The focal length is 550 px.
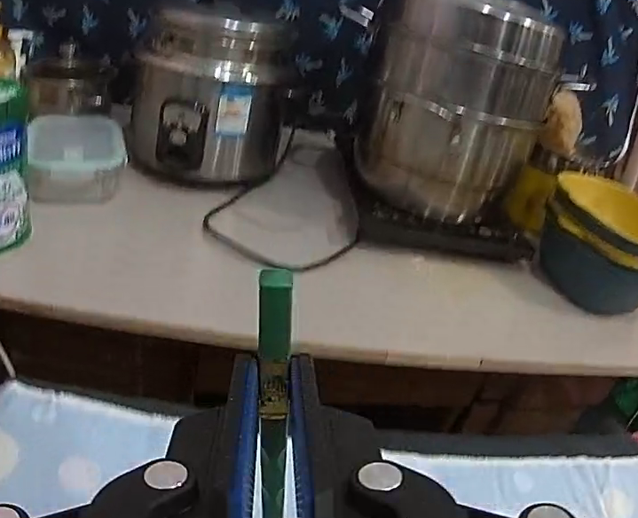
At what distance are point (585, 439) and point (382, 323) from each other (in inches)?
11.12

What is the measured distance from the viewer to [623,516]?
0.46 m

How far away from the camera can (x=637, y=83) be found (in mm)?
949

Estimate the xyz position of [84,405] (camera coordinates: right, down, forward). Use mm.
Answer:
(-203, 132, 436)

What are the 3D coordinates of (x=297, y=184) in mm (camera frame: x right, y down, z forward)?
(-35, -123, 899)

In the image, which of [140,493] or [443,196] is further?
[443,196]

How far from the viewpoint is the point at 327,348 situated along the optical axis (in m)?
0.57

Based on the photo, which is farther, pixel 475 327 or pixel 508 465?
pixel 475 327

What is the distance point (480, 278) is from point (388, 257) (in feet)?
0.46

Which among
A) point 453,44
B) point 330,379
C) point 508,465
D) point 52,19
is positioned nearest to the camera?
point 508,465

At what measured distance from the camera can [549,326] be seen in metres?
0.69

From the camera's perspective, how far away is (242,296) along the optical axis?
60.5 centimetres

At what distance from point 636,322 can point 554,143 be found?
1.079 ft

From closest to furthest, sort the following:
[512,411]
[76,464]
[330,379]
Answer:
[76,464]
[330,379]
[512,411]

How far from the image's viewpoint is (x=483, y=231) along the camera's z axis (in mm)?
788

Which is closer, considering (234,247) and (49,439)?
(49,439)

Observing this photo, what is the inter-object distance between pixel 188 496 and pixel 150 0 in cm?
102.9

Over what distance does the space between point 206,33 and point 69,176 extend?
270mm

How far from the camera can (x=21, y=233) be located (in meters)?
0.58

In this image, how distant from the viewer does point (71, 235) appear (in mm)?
630

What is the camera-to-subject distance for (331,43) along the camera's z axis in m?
0.98

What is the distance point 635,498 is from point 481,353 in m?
0.26

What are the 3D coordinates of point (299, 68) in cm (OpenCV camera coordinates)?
(-3.5, -37.1, 102.1)
